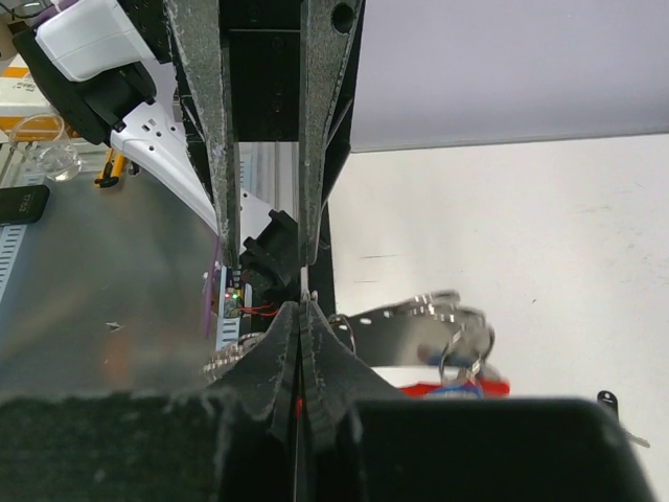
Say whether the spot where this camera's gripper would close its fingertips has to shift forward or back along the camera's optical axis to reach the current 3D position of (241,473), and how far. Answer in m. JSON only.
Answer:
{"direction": "back", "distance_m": 0.110}

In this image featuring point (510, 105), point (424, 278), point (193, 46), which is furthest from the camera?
point (510, 105)

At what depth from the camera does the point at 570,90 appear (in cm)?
77.5

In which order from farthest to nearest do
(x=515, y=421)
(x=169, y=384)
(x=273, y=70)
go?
1. (x=169, y=384)
2. (x=273, y=70)
3. (x=515, y=421)

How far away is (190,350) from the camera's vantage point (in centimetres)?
59.9

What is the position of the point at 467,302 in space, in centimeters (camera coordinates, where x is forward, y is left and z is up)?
(63.5, -18.3, -7.2)

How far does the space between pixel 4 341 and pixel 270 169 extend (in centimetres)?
47.7

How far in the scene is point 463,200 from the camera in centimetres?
73.1

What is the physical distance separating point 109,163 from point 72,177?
7.3 centimetres

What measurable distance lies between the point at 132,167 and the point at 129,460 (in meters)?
0.834

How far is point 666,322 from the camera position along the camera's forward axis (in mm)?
621

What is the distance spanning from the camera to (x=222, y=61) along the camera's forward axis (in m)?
0.150

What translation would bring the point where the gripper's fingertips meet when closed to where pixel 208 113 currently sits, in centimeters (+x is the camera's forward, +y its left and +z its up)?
(0.2, 3.1, 6.6)

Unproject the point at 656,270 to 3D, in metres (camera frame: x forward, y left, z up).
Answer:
(0.662, -0.453, -0.027)

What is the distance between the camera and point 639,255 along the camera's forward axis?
0.674 m

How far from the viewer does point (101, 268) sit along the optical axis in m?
0.668

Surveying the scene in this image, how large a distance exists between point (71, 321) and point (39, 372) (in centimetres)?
7.9

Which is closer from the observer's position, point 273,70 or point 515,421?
point 515,421

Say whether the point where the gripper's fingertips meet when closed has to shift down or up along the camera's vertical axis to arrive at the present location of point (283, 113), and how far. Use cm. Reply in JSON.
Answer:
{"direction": "up", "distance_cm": 7.9}

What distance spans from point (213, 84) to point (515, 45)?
0.680 m

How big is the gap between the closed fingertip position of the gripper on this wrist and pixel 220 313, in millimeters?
508

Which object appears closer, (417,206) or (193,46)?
(193,46)

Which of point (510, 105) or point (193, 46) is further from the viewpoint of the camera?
point (510, 105)

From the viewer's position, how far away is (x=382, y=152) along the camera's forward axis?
0.826m

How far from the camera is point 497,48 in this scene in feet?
2.295

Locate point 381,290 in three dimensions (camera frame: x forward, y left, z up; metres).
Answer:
(0.646, -0.065, -0.056)

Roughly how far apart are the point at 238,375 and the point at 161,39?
11.38 inches
